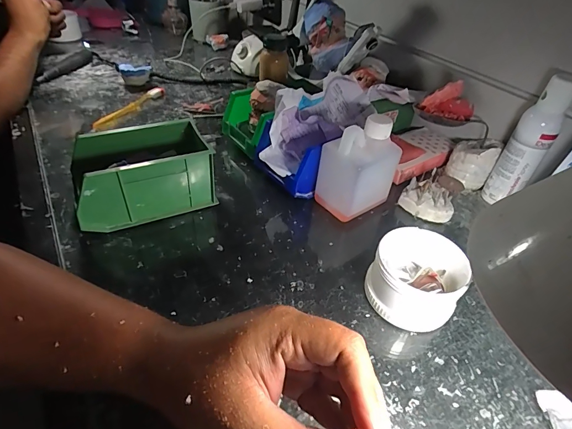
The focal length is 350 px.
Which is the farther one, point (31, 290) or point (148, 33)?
point (148, 33)

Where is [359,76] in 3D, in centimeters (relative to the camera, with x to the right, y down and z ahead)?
(12.7, -23.9, 60.8)

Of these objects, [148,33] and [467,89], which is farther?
[148,33]

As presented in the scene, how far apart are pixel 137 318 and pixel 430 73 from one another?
601mm

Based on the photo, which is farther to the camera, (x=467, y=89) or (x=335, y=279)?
(x=467, y=89)

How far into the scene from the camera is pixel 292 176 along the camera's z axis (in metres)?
0.481

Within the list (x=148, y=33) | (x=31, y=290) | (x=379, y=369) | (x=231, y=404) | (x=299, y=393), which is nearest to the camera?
(x=231, y=404)

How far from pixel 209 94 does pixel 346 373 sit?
27.51 inches

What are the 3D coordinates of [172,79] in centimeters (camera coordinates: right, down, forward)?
(-26.2, -31.1, 81.1)

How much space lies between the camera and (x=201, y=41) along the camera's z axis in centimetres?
104.6

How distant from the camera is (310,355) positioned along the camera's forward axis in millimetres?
201

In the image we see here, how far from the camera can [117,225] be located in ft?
1.447

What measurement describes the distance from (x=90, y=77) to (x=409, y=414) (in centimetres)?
88.4

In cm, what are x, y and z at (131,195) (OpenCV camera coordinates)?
(-18.7, -2.2, 42.5)

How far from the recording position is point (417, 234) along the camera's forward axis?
39.7cm

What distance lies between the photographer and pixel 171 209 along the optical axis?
18.20 inches

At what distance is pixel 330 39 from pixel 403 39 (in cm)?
13.0

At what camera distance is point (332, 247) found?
0.446m

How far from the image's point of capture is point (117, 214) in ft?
1.419

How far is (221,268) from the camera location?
16.01 inches

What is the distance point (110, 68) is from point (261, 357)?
86.4 centimetres

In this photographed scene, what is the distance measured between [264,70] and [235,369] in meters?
0.525

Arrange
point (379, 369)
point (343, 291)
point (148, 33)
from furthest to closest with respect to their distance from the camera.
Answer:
point (148, 33) → point (343, 291) → point (379, 369)
